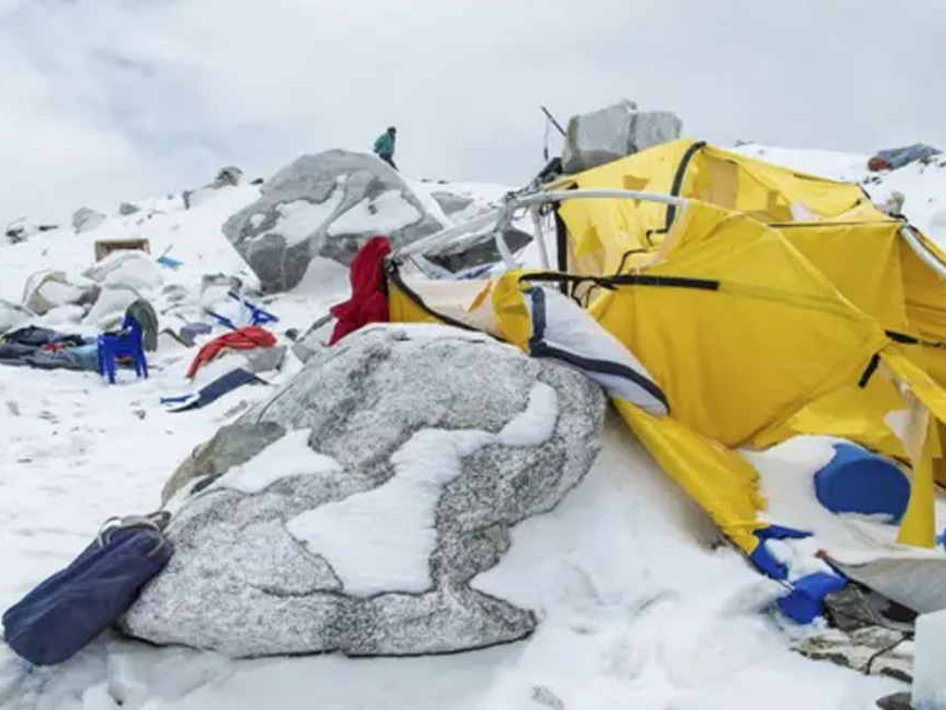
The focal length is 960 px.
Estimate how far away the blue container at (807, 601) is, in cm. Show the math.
Endpoints: (834, 573), (793, 622)
Physical span ≈ 21.6 cm
Apparent span = √((834 - 793)² + (622 - 573)²) = 64 px
Distance from the camera = focal length × physical span / apparent span = 960 × 21.6 / 64 = 324.0 cm
